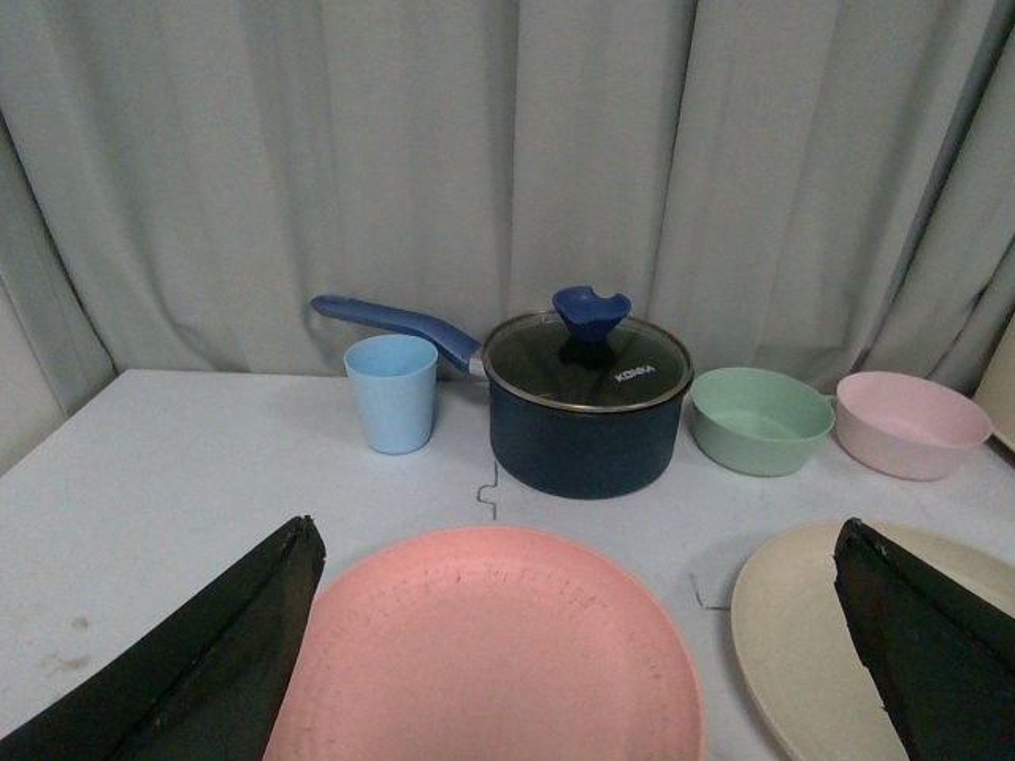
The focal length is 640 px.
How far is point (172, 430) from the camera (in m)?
0.576
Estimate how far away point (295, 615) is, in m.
0.091
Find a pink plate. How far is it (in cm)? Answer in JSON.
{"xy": [501, 642], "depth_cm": 38.2}
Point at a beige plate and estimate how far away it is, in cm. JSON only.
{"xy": [777, 579], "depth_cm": 41.5}
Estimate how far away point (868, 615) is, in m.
0.091
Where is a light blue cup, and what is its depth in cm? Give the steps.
Pixel: (400, 416)
Edge pixels: (390, 335), (390, 452)
Size in the image = 452 - 335 = 117 px
Real size ≈ 10.3 cm
Depth = focal length · real size / size in the image = 640 · 10.3 / 117 = 56.3 cm
